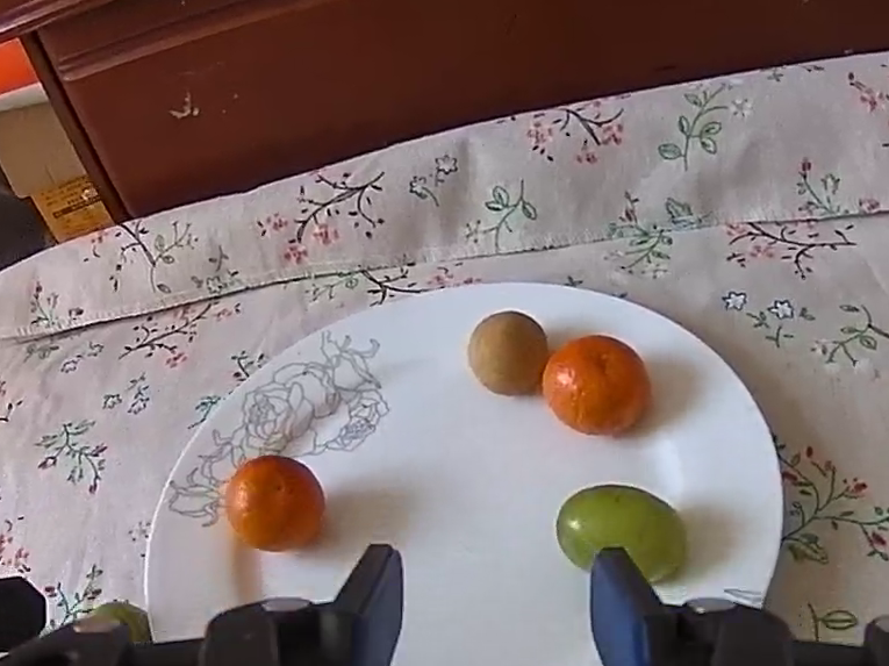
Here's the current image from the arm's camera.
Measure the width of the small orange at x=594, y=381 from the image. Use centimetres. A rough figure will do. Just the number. 3
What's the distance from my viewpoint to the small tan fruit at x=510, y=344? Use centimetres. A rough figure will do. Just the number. 29
